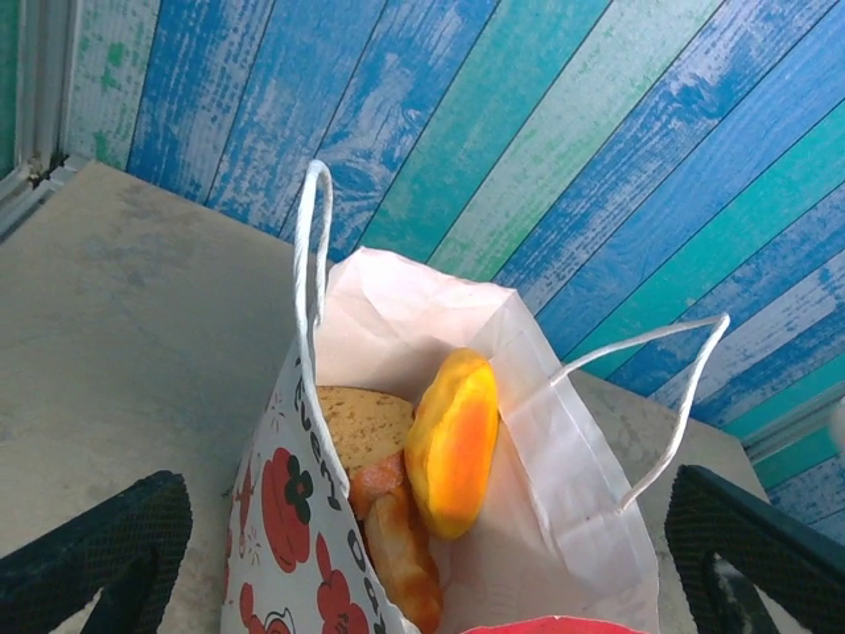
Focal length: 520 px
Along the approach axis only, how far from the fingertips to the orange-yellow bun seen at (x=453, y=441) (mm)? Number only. 170
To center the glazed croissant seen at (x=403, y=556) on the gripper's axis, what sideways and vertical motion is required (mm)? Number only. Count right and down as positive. (-14, 190)
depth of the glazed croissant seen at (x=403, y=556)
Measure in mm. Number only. 302
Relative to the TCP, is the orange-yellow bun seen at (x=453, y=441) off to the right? yes
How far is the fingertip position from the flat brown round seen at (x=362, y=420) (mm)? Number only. 254
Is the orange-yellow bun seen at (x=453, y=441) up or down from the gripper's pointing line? down
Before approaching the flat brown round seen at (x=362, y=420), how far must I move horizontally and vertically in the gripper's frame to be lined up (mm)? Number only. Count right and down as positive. (-43, 144)
